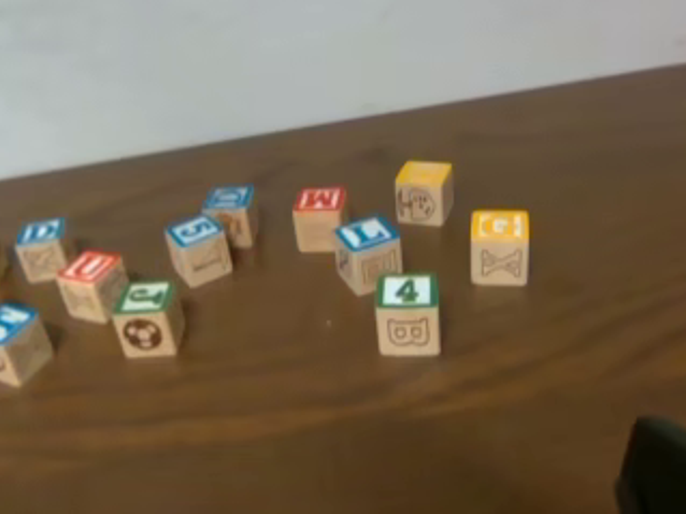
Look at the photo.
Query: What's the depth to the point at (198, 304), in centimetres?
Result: The camera is separated from the point at (198, 304) by 41.2 cm.
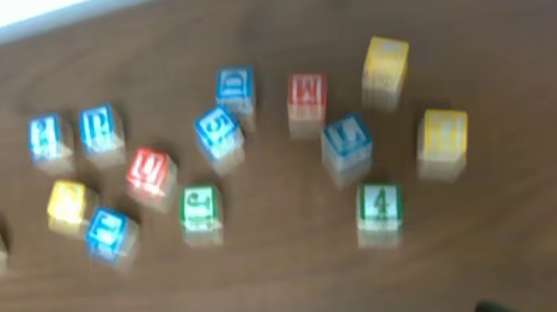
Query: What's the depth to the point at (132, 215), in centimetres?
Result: The camera is separated from the point at (132, 215) by 39.3 cm.
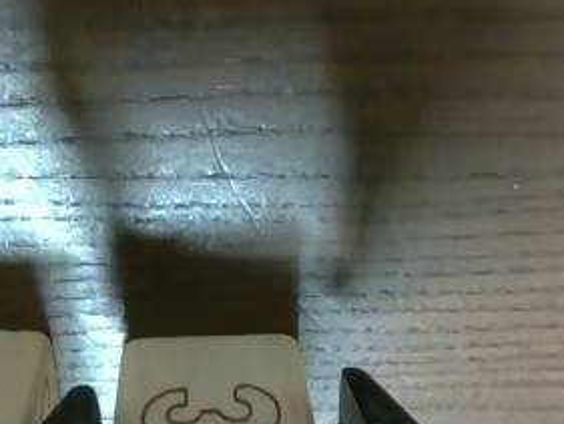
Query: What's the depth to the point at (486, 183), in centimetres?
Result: The camera is separated from the point at (486, 183) by 10.0 cm.
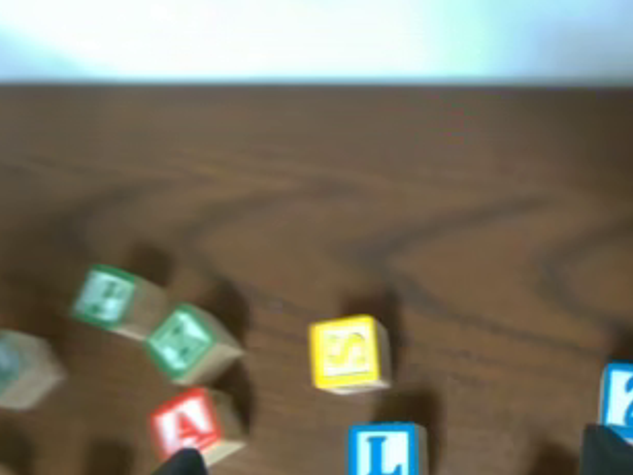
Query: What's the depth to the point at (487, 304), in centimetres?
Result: The camera is separated from the point at (487, 304) by 32.4 cm.
